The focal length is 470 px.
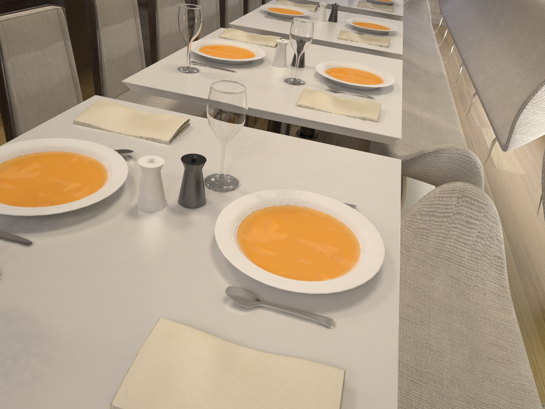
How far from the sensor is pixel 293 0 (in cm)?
363

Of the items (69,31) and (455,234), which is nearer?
(455,234)

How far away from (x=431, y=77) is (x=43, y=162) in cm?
285

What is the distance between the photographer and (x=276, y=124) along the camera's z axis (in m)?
2.02

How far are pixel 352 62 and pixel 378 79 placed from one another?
0.18 meters

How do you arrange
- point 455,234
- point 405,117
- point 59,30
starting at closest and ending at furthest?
point 455,234
point 59,30
point 405,117

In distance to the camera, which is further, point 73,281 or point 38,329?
point 73,281

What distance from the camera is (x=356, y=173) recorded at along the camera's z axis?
1.20 m

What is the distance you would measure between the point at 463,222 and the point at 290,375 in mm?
921

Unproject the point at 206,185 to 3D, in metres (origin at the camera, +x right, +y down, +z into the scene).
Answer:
(-0.15, 0.00, 1.06)

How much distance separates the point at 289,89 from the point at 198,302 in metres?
1.11

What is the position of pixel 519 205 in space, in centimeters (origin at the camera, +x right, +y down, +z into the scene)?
(145, 12, 277)

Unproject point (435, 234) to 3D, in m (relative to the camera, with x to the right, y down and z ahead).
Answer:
(0.47, 0.14, 1.37)

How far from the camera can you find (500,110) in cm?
213

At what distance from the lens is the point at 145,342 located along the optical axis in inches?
25.3

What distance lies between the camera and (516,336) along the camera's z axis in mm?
1224

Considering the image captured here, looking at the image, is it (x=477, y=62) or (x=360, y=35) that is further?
(x=477, y=62)

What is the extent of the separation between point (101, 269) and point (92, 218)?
0.15m

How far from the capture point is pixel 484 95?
240 centimetres

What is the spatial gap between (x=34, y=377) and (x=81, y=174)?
1.61 ft

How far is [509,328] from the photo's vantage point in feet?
4.08

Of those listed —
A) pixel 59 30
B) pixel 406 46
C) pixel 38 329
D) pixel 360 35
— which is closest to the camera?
pixel 38 329

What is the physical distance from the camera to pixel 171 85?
1602mm
